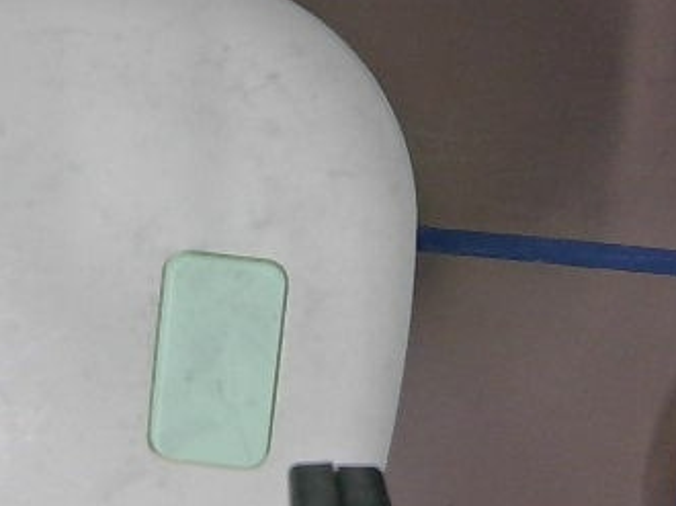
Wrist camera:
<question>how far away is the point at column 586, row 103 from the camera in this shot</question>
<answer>~36.8 centimeters</answer>
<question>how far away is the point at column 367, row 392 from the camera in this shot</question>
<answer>~20.7 centimeters</answer>
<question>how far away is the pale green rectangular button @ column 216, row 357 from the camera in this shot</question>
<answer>~19.7 centimeters</answer>
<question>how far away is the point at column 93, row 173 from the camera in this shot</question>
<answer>~19.1 centimeters</answer>
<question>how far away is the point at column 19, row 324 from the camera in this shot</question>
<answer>~19.6 centimeters</answer>
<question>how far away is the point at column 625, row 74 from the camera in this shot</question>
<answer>~36.6 centimeters</answer>
